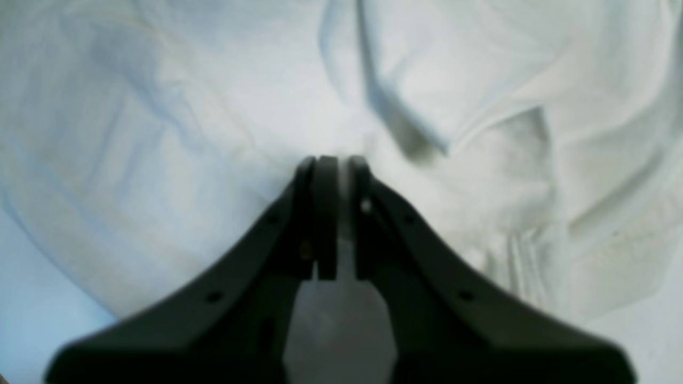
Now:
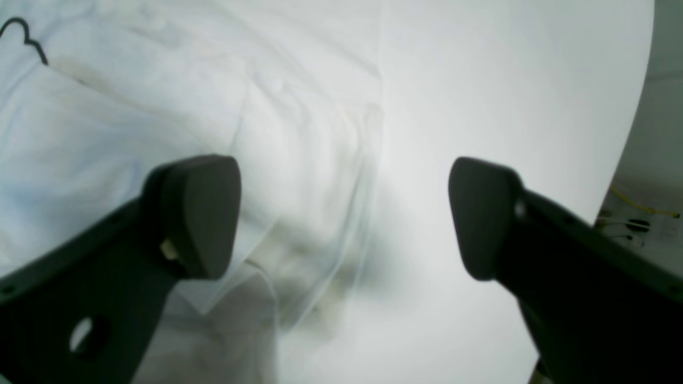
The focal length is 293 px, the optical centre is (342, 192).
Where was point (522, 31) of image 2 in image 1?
out of view
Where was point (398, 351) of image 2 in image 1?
out of view
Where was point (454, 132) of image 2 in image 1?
out of view
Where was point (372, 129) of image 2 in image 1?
out of view
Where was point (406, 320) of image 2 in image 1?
out of view
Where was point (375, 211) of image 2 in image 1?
out of view
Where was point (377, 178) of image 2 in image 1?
out of view
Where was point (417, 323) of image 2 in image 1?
out of view
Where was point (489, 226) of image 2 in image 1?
on the gripper
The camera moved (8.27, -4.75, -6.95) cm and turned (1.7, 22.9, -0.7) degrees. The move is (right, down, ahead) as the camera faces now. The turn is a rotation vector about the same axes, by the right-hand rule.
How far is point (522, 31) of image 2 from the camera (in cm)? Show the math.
In image 1: out of view, so can't triangulate
Depth by eye: about 23.7 cm
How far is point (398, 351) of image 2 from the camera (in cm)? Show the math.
In image 1: out of view, so can't triangulate
Depth by eye: about 23.1 cm
